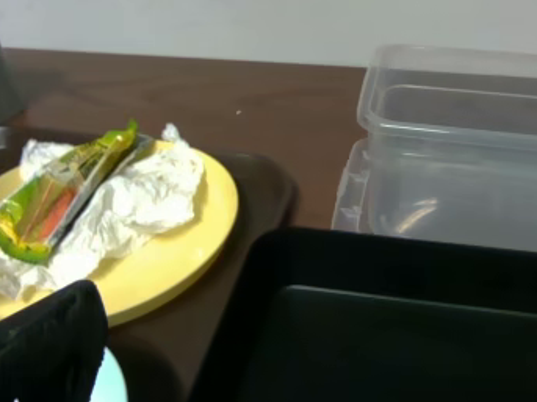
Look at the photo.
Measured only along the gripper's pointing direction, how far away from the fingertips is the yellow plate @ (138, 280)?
Close to 6.8 inches.
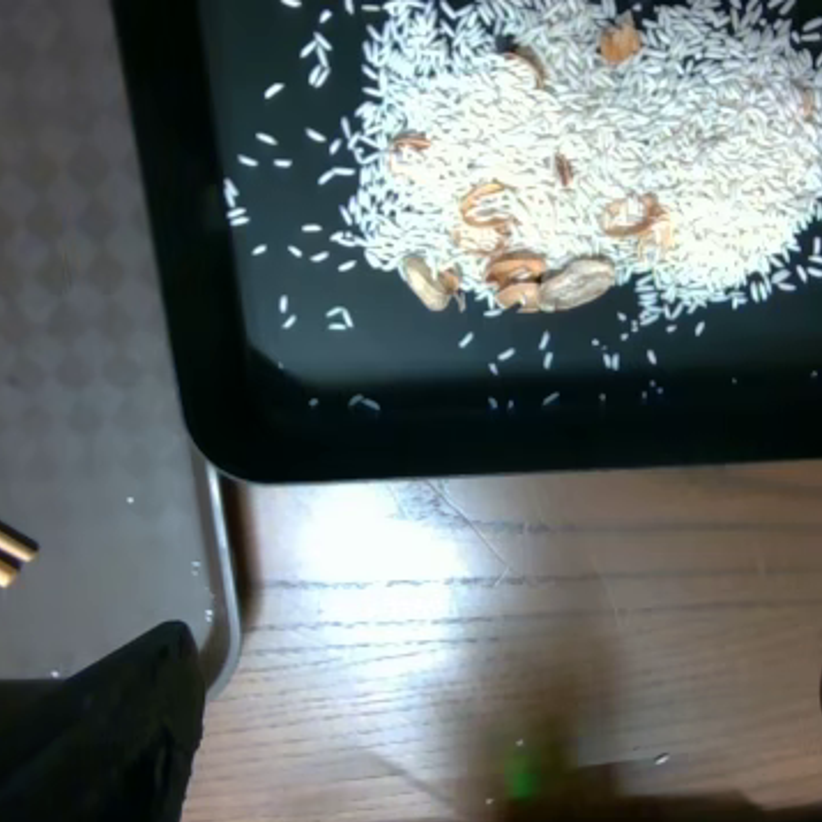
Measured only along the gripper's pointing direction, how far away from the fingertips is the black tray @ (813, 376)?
Close to 7.2 inches.
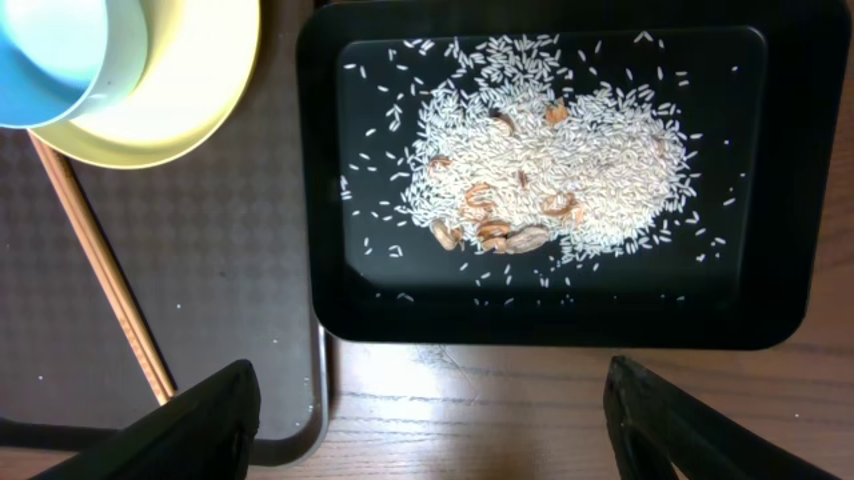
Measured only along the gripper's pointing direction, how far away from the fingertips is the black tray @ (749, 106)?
Close to 7.3 inches.
